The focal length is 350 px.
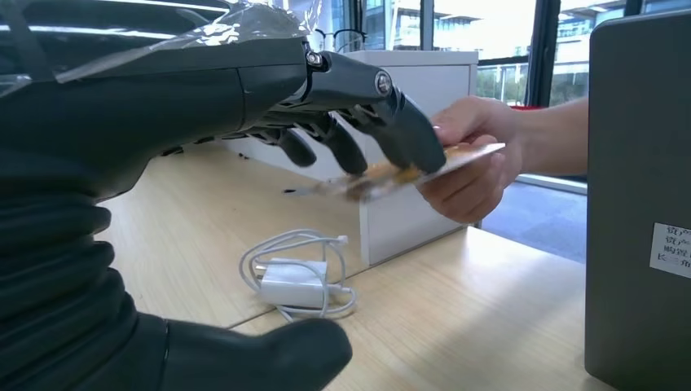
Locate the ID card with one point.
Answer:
[398, 177]

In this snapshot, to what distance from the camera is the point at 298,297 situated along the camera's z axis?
0.336 m

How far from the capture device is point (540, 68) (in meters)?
2.719

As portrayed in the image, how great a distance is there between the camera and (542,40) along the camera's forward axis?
2665 millimetres
